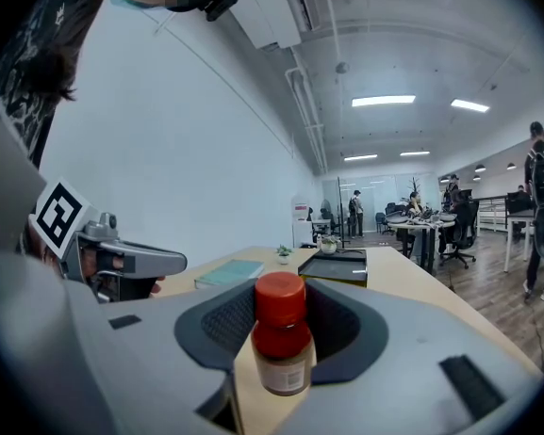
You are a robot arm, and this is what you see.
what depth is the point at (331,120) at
Around 339.6 cm.

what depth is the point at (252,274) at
Around 52.6 cm.

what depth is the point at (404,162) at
Around 393.0 cm.

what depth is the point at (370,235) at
Around 450.1 cm.

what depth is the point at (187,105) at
Around 65.2 cm.

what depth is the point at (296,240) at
Around 241.6 cm.

